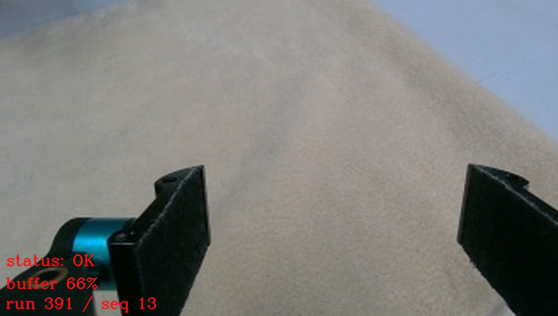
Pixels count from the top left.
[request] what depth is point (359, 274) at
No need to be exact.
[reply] About 17 cm
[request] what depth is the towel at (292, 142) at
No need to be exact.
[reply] About 22 cm
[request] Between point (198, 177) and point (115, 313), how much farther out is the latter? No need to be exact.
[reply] About 6 cm
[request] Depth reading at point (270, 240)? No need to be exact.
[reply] About 18 cm
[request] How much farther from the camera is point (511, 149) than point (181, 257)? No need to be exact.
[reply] About 12 cm
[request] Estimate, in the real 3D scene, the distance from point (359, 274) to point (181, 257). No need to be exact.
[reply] About 11 cm
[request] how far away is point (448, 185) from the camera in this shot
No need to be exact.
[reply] About 19 cm
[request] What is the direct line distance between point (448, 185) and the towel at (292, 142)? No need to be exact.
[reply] About 9 cm
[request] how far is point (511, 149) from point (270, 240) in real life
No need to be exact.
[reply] About 15 cm
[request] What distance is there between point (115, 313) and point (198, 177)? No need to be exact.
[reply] About 10 cm
